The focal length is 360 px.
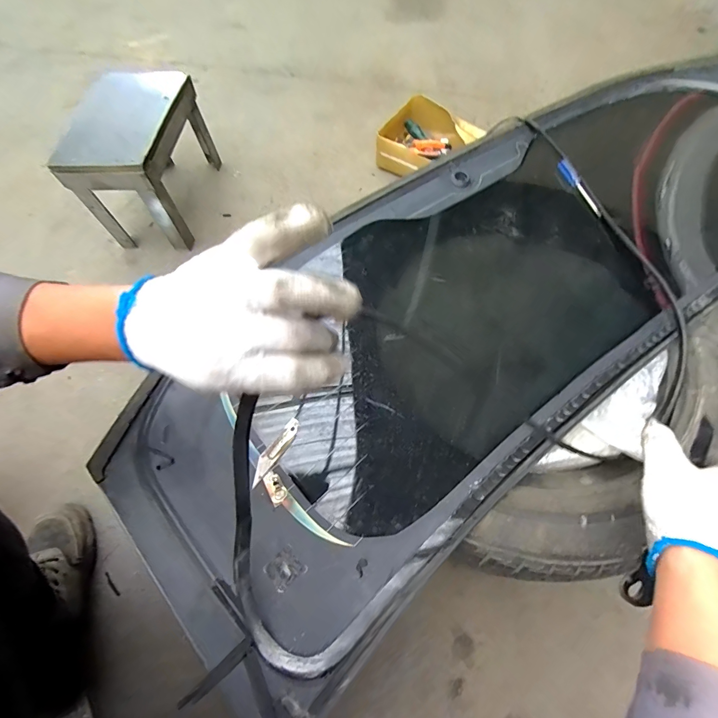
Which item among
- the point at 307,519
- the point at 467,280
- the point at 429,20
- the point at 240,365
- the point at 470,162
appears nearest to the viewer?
the point at 240,365

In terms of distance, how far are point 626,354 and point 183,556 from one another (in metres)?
0.555

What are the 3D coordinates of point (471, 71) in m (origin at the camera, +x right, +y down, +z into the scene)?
(0.386, -0.987, 1.241)

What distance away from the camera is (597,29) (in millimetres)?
1257

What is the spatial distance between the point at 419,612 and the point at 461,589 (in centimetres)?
7.0

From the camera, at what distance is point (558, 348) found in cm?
48.2

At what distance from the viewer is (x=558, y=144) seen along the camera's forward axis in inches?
25.16

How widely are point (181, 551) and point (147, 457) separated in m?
0.100

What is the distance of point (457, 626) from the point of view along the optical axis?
1.709 feet

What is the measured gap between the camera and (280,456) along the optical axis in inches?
15.50

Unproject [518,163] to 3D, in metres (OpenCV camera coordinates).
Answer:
(0.278, -0.341, 0.630)

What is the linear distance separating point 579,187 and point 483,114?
73.7 cm

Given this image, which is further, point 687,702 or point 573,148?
point 573,148

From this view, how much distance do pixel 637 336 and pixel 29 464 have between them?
3.230 feet

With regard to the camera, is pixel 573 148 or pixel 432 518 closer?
pixel 432 518

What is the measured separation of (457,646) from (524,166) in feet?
2.510

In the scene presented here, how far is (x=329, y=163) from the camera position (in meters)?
1.017

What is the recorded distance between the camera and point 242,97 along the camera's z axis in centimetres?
109.3

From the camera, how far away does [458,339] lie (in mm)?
491

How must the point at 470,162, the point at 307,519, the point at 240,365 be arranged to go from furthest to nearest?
the point at 470,162
the point at 307,519
the point at 240,365

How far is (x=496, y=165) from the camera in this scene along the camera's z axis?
2.063 ft

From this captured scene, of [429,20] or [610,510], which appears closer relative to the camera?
[610,510]

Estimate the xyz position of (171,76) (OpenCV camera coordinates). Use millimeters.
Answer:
(-407, -613, 784)
